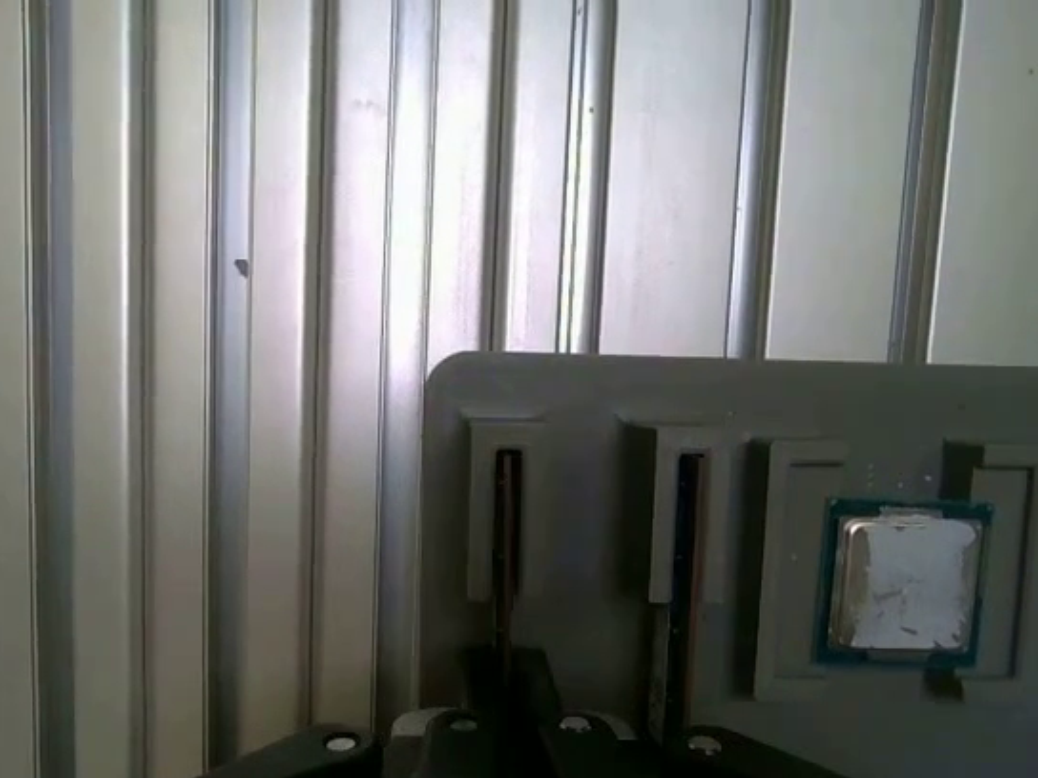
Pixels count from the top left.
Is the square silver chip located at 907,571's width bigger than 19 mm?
Yes.
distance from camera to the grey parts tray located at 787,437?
16.4 cm.
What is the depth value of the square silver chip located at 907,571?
It's about 15.8 cm away.
